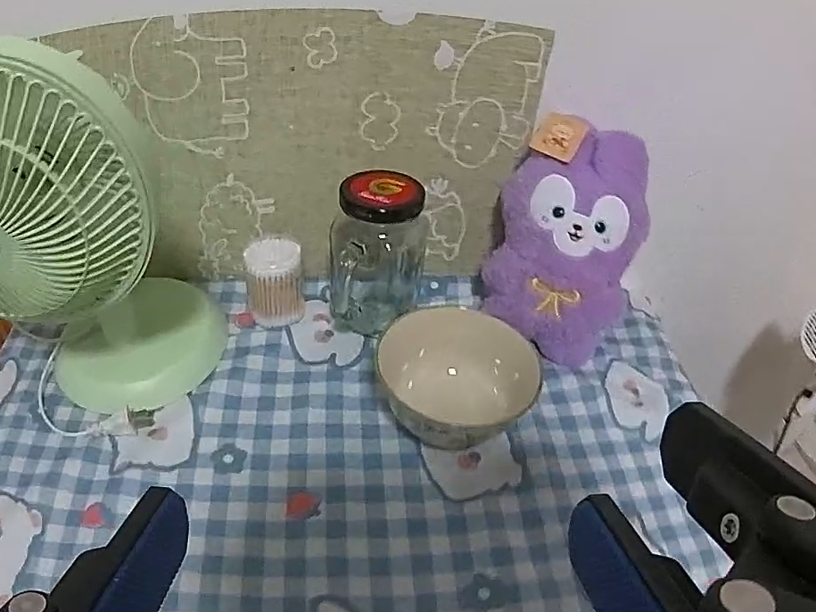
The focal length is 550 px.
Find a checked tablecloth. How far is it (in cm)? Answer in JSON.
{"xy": [369, 525], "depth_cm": 37.8}
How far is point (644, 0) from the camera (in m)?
0.38
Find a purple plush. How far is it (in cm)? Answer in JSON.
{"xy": [574, 249], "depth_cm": 44.5}
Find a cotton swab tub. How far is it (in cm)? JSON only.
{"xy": [272, 278], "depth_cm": 47.9}
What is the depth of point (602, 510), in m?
0.10
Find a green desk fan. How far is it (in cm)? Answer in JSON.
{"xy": [12, 203], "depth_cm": 24.4}
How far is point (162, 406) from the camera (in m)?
0.44
